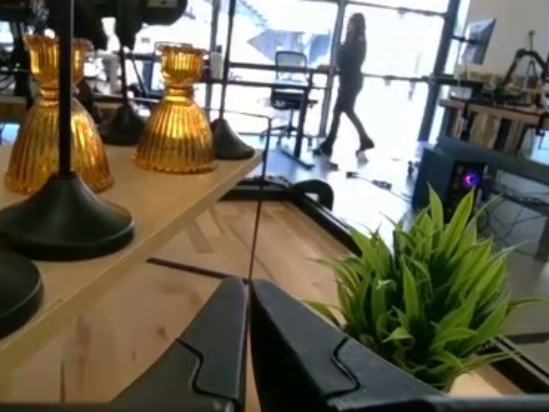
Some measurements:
Query: If I'm looking through this camera, how far away is the spot at pixel (422, 65)? In m, please. Digits only.
Result: 4.86
Query: What depth does the camera see the spot at pixel (373, 15) at? In m, please. Digits only.
Result: 4.79
Query: So which is further, the spot at pixel (489, 30) or the spot at pixel (37, 268)?
Result: spot at pixel (489, 30)
Query: what depth is the spot at pixel (381, 110) at
In m, please. Digits only.
Result: 5.15
Query: Is it the spot at pixel (502, 55) or the spot at pixel (376, 60) that's farther from the camera?
Result: spot at pixel (376, 60)
Query: Not the pixel distance, the real one: how far is the spot at pixel (376, 60) from the spot at pixel (373, 15)? In m, please. Digits only.
Result: 0.41
